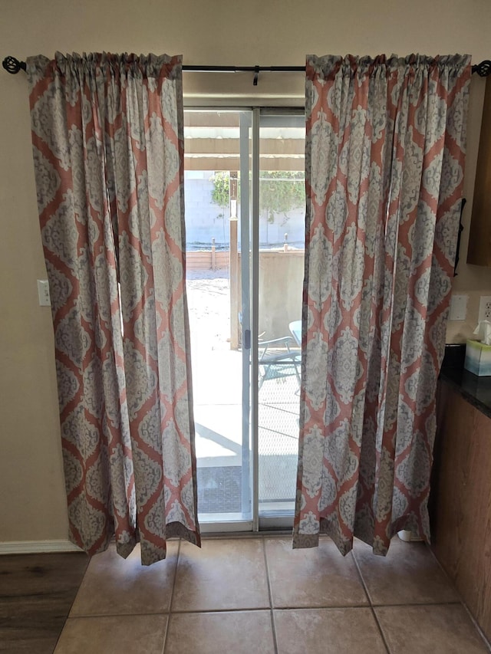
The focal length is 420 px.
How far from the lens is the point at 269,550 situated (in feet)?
6.77

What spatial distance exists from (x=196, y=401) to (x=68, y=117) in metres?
1.32

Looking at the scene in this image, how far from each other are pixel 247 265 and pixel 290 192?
37cm

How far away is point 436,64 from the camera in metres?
1.58

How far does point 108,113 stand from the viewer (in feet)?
5.16

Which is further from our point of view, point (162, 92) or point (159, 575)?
point (159, 575)

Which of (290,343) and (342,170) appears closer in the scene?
(342,170)

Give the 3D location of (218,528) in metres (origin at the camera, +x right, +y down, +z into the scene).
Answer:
(-0.14, 1.03, 2.15)

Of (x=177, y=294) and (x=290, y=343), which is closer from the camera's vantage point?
(x=177, y=294)

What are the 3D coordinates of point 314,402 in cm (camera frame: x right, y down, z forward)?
(30, 32, 182)

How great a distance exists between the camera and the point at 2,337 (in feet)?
6.11

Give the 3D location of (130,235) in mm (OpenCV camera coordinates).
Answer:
(-446, -355, 1640)

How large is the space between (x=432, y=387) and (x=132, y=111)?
65.3 inches

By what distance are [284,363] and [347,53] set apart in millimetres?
1337

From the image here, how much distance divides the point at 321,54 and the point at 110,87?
2.74ft

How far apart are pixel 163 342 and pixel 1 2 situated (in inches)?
56.3

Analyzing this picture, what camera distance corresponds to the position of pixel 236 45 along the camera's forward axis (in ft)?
5.47

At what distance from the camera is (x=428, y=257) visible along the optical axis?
169cm

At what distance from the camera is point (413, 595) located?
1.82 metres

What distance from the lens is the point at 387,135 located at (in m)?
1.63

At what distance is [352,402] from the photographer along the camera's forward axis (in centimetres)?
181
